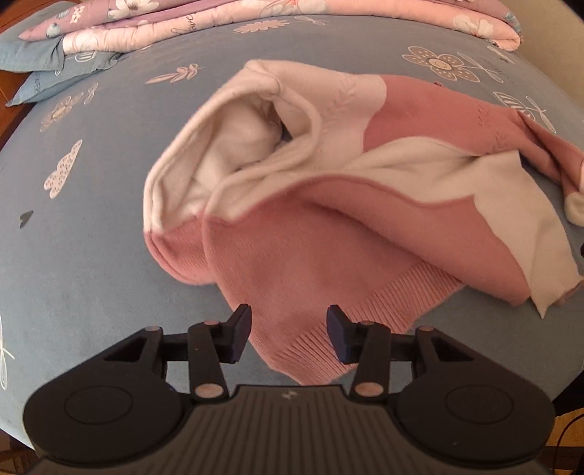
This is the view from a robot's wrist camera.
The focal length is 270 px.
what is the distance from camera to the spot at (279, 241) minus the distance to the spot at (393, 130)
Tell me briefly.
Close to -0.045 m.
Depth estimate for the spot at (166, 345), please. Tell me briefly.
The depth is 0.088 m.
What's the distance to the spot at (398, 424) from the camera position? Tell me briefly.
Around 0.046 m.
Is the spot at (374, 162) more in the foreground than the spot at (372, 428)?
No.
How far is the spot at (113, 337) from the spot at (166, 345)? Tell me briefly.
0.170 m or so.
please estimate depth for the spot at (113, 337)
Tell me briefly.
It's 0.202 m away.
